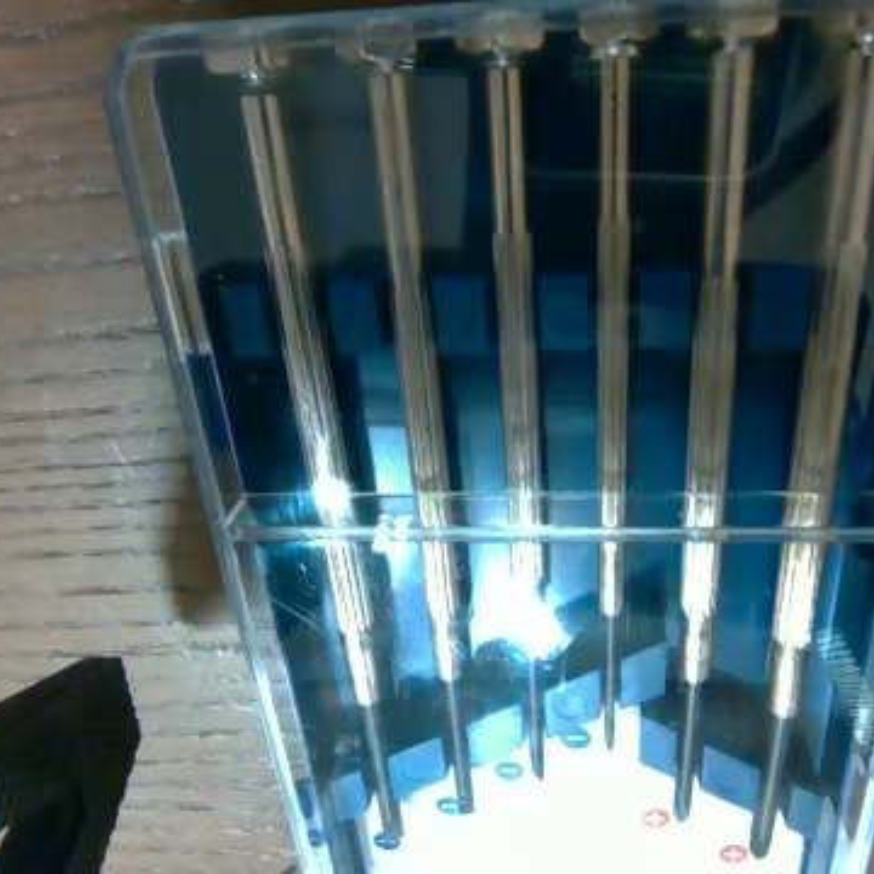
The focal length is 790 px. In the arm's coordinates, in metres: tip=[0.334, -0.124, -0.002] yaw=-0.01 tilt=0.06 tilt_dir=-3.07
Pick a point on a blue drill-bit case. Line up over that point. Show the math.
Blue drill-bit case: at (576, 816)
Where the gripper would land: (502, 705)
Error right in the image: about 0.010 m
Error up in the image: about -0.021 m
Image right, in the arm's axes = (cos(yaw), sin(yaw)) = (cos(-0.01), sin(-0.01)) = (1.000, -0.010)
Image up, in the arm's axes = (-sin(yaw), cos(yaw)) = (0.010, 1.000)
Move = error right * image right + error up * image up = 0.010 * (1.000, -0.010) + (-0.021) * (0.010, 1.000) = (0.010, -0.021) m
Goal = tip + move = (0.334, -0.124) + (0.010, -0.021) = (0.344, -0.145) m
Distance to move = sqrt(0.010^2 + (-0.021)^2) = 0.023 m
Lined up already (within 0.02 m)? 0.023 >= 0.02, so no
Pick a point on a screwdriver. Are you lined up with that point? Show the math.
Screwdriver: at (311, 389)
Where the gripper would land: (502, 705)
Error right in the image: about -0.019 m
Error up in the image: about 0.042 m
Image right, in the arm's axes = (cos(yaw), sin(yaw)) = (cos(-0.01), sin(-0.01)) = (1.000, -0.010)
Image up, in the arm's axes = (-sin(yaw), cos(yaw)) = (0.010, 1.000)
Move = error right * image right + error up * image up = -0.019 * (1.000, -0.010) + 0.042 * (0.010, 1.000) = (-0.019, 0.042) m
Goal = tip + move = (0.334, -0.124) + (-0.019, 0.042) = (0.315, -0.082) m
Distance to move = sqrt((-0.019)^2 + 0.042^2) = 0.046 m
Lined up (within 0.02 m)? 0.046 >= 0.02, so no
